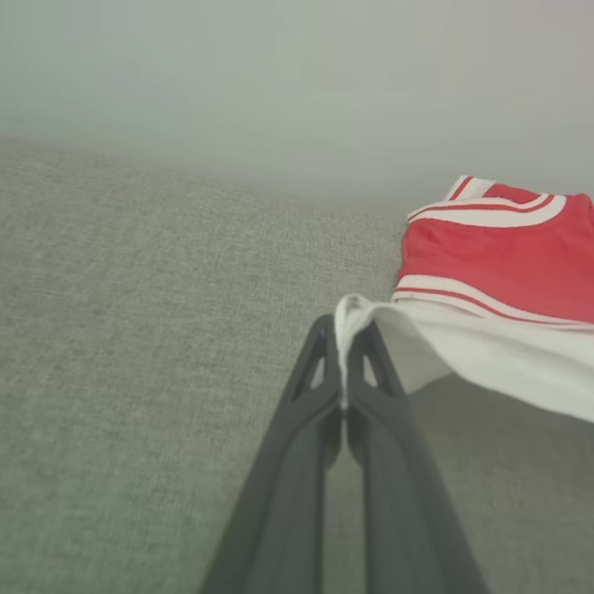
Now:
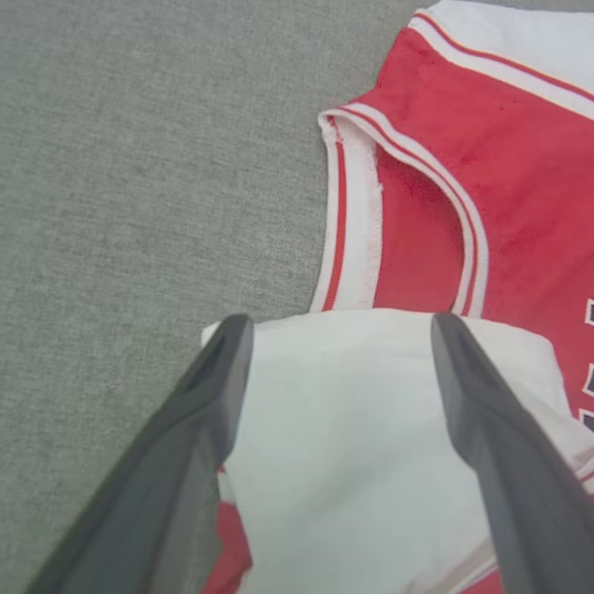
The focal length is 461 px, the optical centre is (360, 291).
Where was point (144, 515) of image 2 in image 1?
on the gripper
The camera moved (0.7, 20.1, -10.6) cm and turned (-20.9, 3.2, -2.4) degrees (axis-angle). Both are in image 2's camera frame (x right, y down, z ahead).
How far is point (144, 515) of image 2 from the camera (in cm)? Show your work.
Same point in image 1: it moves with the camera, so can't triangulate
Estimated depth ≈ 6.1 cm
